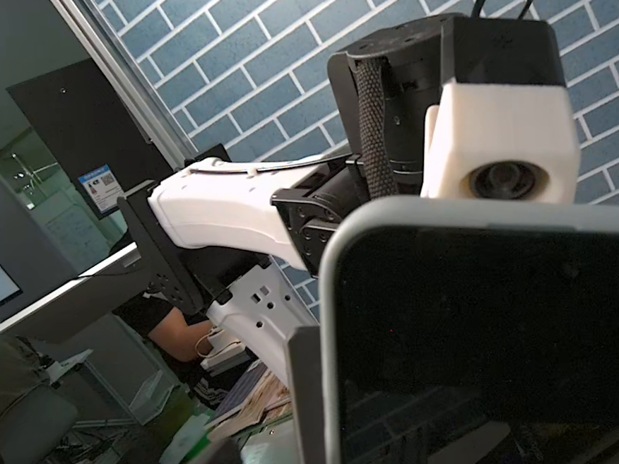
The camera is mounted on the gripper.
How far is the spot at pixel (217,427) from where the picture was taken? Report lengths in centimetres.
101.6
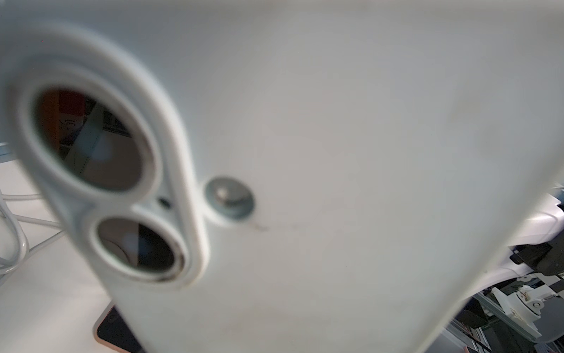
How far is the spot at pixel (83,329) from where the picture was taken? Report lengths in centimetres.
28.9
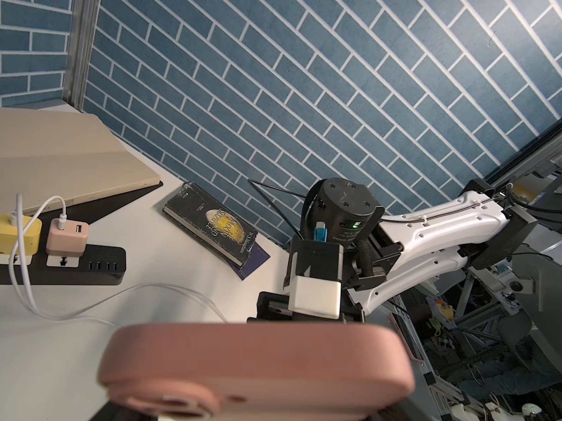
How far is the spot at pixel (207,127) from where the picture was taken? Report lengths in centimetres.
62.5
